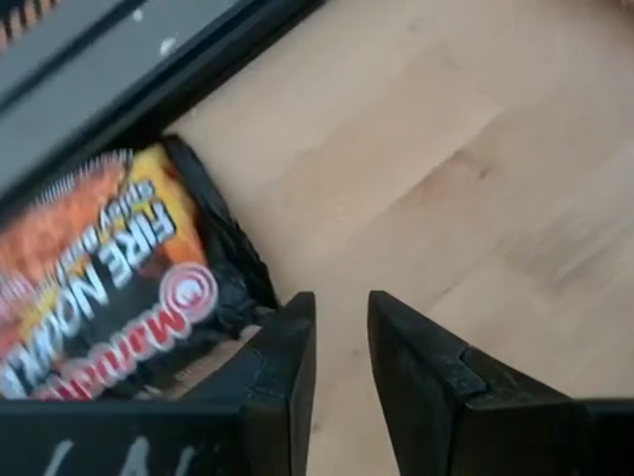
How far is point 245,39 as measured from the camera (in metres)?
0.226

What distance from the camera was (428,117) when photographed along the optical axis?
0.699ft

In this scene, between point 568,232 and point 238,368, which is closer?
point 238,368

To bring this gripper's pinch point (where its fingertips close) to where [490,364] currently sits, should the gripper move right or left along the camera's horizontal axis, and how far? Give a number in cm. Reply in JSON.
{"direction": "right", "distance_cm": 2.1}

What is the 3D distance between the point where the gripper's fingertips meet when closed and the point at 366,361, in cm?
8.5

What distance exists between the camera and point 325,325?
0.193 metres

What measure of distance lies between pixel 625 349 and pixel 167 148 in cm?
22.0

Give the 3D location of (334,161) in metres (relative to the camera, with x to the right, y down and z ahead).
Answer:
(0.009, -0.038, 0.214)

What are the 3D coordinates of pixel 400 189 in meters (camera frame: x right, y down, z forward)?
(0.040, -0.023, 0.205)

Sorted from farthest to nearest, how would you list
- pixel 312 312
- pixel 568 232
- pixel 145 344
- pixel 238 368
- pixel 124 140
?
pixel 124 140 > pixel 568 232 > pixel 145 344 > pixel 312 312 > pixel 238 368

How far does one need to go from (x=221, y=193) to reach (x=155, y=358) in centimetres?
8.8

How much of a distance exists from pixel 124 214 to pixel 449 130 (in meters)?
0.156

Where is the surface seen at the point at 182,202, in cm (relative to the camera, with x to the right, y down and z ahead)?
(-6.0, -1.5, 18.8)

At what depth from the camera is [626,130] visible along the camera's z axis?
198 mm

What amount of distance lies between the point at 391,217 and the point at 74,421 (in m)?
0.179

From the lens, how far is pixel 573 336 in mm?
178

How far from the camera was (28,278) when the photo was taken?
182 millimetres

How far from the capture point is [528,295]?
0.185 meters

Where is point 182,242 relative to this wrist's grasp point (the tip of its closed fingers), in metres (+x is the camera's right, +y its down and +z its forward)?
(-0.064, -0.018, 0.069)

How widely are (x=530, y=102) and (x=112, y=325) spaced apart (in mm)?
214

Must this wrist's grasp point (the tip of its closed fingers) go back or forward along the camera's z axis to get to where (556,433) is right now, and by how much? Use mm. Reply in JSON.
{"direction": "back", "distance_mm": 70}

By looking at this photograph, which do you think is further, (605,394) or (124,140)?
(124,140)

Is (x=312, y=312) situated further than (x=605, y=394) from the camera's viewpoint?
No

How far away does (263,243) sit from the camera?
0.207 meters

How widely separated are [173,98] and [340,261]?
123 millimetres

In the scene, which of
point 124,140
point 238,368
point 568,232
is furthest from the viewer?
point 124,140

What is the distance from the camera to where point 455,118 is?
0.692ft
